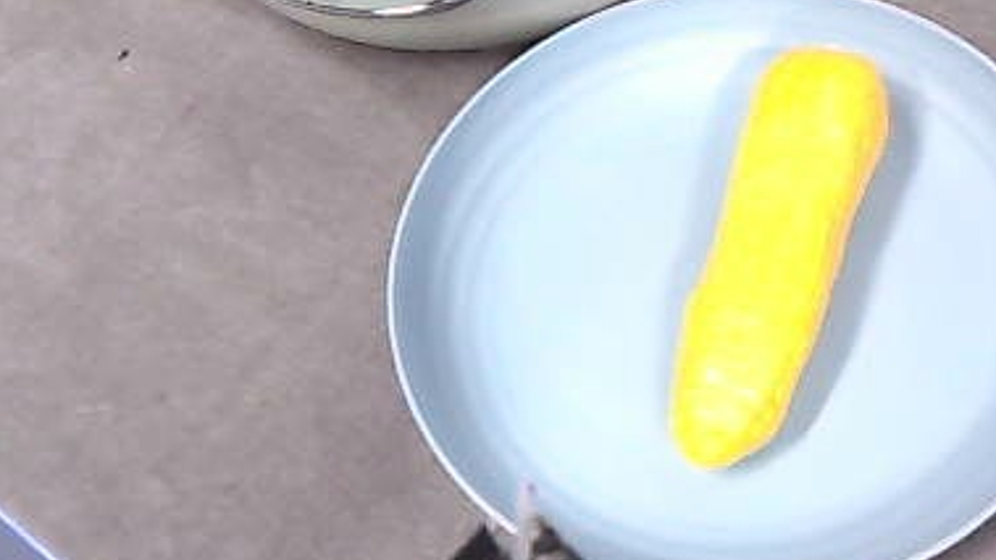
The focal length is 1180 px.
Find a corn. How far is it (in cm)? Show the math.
Pixel: (815, 130)
Edges: (703, 467), (841, 51)
Apparent size = sqrt((841 - 703)^2 + (467 - 51)^2) = 438 px
True size: about 13.1 cm
Depth = focal length * true size / apparent size = 1180 * 13.1 / 438 = 35.3 cm
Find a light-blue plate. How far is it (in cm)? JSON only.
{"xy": [558, 219], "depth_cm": 37.7}
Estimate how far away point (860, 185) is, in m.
0.342
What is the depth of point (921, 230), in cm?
35.1
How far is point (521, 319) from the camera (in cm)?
36.4
